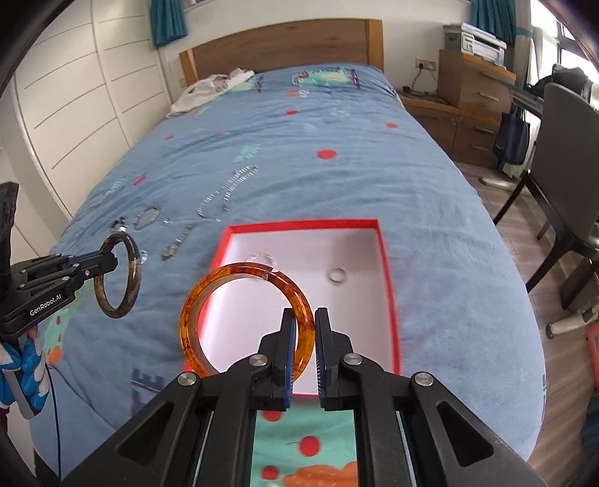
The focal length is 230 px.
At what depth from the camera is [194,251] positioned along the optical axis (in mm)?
330

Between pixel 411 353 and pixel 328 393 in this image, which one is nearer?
pixel 328 393

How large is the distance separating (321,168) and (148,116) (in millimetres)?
1833

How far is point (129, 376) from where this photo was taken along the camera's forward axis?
0.216 m

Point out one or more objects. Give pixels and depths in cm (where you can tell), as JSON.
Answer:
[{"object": "glossy amber bangle", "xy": [195, 299]}, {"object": "red box", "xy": [365, 265], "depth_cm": 28.2}]

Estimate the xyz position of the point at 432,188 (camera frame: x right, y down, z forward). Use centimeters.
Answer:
(23.7, -12.3, 37.0)

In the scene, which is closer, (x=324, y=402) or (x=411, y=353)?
(x=324, y=402)

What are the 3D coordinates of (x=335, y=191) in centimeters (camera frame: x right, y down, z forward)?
(5.3, -10.9, 38.4)

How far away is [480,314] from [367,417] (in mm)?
257

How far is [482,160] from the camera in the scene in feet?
4.151

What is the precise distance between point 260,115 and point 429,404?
917 mm

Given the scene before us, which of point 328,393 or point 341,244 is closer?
point 328,393

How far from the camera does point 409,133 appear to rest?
1.873 feet

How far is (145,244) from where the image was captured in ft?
1.198

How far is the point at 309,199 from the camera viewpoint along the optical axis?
0.382m

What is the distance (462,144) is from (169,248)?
70.78 inches

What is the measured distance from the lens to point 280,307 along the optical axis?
0.266m

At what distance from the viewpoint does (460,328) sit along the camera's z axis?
8.26 inches
